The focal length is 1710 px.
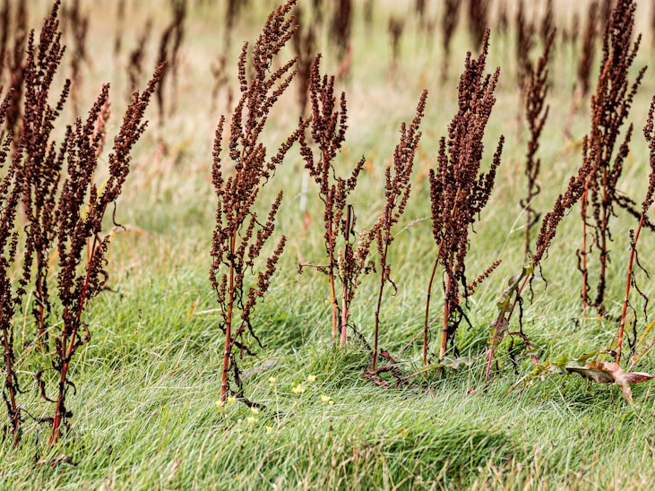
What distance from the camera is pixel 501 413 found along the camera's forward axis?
5.11 m

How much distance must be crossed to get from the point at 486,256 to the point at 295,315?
1519 millimetres

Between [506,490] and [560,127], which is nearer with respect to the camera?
[506,490]

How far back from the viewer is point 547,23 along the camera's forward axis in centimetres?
1253

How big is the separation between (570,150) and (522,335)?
540 centimetres

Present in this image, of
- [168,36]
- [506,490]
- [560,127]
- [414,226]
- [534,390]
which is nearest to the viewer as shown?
[506,490]

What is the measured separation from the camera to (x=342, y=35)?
14.8 meters

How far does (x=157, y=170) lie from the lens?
9.59 metres

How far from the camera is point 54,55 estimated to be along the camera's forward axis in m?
4.84

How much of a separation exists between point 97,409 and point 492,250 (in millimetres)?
3129

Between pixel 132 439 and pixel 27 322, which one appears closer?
pixel 132 439

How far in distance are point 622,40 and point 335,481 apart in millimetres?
2262

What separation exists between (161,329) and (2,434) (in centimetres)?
142

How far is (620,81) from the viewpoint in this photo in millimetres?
6113

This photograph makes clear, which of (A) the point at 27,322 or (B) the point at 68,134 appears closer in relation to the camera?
(B) the point at 68,134

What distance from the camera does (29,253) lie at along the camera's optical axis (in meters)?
4.91

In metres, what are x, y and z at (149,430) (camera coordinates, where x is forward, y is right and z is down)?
(4.86, -0.51, 0.53)

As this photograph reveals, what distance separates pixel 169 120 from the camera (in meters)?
13.2

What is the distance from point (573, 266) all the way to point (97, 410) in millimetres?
3010

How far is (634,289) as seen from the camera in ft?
23.3

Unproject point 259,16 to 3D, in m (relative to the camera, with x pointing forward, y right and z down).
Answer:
(23.98, -0.95, -3.21)

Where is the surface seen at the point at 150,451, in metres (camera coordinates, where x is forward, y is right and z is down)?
(4.65, -0.48, 0.56)

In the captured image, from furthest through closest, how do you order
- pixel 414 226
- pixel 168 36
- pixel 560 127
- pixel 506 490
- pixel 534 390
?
1. pixel 560 127
2. pixel 168 36
3. pixel 414 226
4. pixel 534 390
5. pixel 506 490
